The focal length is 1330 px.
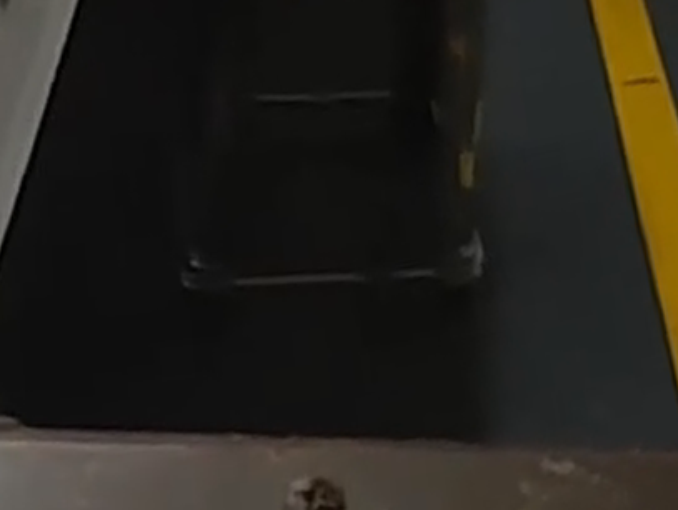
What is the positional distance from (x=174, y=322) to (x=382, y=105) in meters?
0.37

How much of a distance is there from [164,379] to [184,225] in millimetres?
194

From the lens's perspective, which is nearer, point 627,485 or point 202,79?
point 627,485

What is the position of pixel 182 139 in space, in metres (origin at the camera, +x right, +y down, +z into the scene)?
(-0.194, -0.143, 1.636)

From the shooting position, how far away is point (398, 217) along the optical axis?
164.9 centimetres

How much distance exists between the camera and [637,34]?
2.27 metres

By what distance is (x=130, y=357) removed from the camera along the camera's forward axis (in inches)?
63.21

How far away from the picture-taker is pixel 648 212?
1897 mm

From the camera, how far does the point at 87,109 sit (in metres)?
1.73

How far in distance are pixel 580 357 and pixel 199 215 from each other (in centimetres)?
50.4

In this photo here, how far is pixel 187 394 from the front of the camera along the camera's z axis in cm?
158.9

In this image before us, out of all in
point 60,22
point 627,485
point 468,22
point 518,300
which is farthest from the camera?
point 518,300

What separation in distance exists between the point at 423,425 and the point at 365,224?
261 millimetres

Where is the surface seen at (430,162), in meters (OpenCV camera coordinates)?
(0.115, -0.116, 1.661)

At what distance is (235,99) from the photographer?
1.61 m

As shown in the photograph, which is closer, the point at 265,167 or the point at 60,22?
the point at 60,22

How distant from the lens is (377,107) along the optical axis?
165.4 cm

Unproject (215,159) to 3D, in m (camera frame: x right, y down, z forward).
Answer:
(-0.150, -0.117, 1.611)

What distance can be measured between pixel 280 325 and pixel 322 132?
24.3 cm

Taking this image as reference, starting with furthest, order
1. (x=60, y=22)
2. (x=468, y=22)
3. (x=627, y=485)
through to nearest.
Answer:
(x=468, y=22) > (x=60, y=22) > (x=627, y=485)

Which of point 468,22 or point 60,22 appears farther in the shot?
point 468,22

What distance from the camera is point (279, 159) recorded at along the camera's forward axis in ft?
5.32

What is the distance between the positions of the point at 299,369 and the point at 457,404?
0.19m
